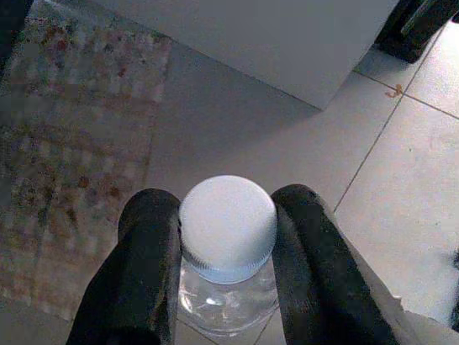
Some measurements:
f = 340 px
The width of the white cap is 24 mm.
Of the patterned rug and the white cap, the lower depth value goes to the white cap.
